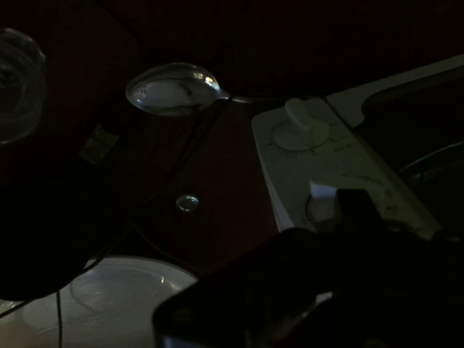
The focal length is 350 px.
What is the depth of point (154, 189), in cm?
31.3
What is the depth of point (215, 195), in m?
0.339
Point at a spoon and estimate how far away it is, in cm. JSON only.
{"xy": [176, 88], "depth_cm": 24.4}
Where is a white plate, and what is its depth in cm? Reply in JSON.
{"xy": [111, 297], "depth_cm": 36.2}
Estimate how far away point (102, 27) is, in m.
0.227
